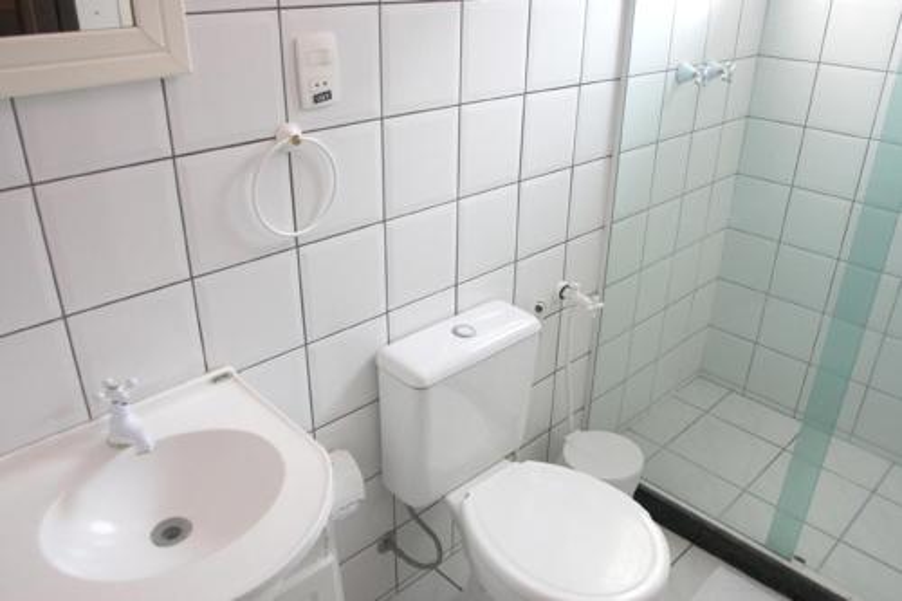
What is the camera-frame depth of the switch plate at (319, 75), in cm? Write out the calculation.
Edge pixels: (314, 32), (320, 107)
Actual span across the line of sight: about 12.3 cm
Span in the image = sqrt((320 - 314)^2 + (107 - 32)^2) = 75 px
Focal length: about 730 px
Distance from the camera = focal length * actual span / span in the image = 730 * 12.3 / 75 = 119.7 cm
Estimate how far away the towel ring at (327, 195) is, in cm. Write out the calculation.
Edge pixels: (321, 140), (264, 229)
Actual span across the line of sight: about 17.2 cm
Span in the image = sqrt((321 - 264)^2 + (229 - 140)^2) = 106 px
Distance from the camera = focal length * actual span / span in the image = 730 * 17.2 / 106 = 118.5 cm
